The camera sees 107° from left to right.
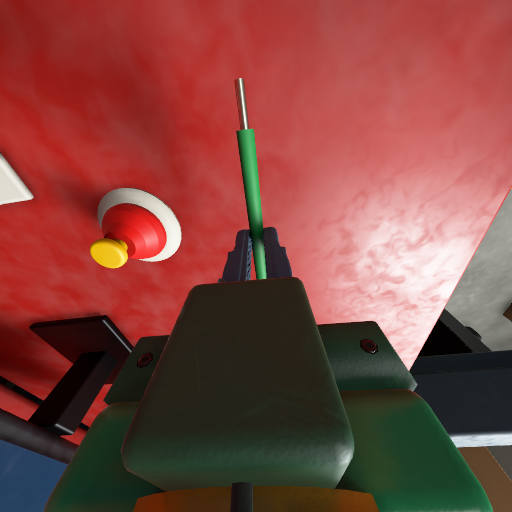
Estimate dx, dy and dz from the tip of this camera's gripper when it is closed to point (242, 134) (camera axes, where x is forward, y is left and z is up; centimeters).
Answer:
(-4.6, 1.0, 6.2)

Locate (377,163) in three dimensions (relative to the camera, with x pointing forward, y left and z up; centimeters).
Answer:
(22.5, -14.6, 11.1)

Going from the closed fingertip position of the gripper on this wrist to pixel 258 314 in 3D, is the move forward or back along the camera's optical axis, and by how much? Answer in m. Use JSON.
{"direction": "back", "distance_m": 0.127}

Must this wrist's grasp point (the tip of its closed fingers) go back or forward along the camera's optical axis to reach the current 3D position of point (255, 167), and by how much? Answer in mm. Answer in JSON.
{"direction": "back", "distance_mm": 34}

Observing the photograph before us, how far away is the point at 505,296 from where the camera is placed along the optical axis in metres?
1.385

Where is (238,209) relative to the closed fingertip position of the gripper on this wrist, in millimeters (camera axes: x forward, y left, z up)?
(87, 25, 46)

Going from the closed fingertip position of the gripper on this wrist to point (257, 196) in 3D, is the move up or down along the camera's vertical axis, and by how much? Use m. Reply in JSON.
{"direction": "up", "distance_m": 0.028}

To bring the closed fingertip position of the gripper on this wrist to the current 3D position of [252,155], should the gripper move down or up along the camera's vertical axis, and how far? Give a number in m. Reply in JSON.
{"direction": "up", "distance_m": 0.052}

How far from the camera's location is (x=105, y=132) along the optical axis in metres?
0.208

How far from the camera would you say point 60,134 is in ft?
0.685

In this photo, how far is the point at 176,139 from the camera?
0.212 m

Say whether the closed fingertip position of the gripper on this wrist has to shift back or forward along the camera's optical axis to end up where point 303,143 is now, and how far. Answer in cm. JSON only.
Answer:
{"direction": "forward", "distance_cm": 4.6}

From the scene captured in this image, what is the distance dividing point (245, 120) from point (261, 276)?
4.89 inches

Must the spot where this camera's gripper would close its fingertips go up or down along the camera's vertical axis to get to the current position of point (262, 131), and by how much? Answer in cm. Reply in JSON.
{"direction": "up", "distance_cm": 12.1}

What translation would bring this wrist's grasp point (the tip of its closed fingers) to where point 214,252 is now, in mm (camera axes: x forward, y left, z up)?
(123, 66, -12)

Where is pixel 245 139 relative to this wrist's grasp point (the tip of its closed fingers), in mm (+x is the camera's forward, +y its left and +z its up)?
(-45, 8, 59)

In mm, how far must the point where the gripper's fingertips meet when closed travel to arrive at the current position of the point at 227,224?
111

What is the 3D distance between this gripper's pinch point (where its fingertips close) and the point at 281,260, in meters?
0.059
